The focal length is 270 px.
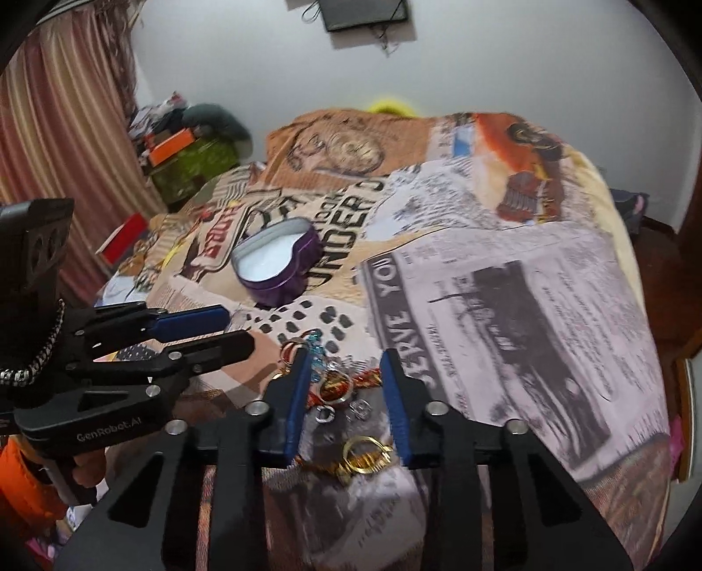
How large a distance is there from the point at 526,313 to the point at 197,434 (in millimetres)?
220

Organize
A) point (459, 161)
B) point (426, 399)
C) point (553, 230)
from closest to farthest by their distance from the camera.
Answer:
point (426, 399) → point (553, 230) → point (459, 161)

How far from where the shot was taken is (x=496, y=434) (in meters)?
0.065

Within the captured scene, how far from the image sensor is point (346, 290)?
20.4cm

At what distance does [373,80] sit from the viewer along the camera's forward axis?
1044mm

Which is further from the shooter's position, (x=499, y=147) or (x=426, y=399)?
(x=499, y=147)

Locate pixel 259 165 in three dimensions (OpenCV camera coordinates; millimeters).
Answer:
(-318, -484, 940)

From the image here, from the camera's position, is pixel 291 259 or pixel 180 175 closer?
pixel 291 259

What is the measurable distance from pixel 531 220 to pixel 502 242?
0.285 feet

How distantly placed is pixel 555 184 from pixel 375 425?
1.711ft

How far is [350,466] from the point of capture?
110mm

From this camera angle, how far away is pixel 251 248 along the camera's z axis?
0.988 ft

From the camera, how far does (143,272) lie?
69.8 cm

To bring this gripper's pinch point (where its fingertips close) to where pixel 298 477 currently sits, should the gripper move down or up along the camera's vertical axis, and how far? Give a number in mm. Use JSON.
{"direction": "down", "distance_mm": 54}

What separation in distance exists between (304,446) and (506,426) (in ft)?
0.327

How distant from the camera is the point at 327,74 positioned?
107.2 cm

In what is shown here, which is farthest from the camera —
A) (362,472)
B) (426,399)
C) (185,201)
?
(185,201)

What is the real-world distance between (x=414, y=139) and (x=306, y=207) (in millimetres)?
419

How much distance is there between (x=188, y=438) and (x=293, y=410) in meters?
0.035

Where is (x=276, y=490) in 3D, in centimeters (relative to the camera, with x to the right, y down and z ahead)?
(-3.1, 9.6, 10.1)

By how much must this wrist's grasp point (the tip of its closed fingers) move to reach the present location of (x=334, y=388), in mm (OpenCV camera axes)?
(-6, 20, 21)

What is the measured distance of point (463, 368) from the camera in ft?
0.480

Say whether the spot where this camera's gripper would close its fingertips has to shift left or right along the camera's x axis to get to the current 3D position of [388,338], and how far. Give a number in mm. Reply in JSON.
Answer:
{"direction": "right", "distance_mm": 30}

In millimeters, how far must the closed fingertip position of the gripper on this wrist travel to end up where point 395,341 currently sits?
54

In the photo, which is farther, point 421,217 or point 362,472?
point 421,217

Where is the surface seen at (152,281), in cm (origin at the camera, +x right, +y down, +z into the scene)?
(-56.1, -2.6, 65.9)

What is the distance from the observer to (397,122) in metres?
0.628
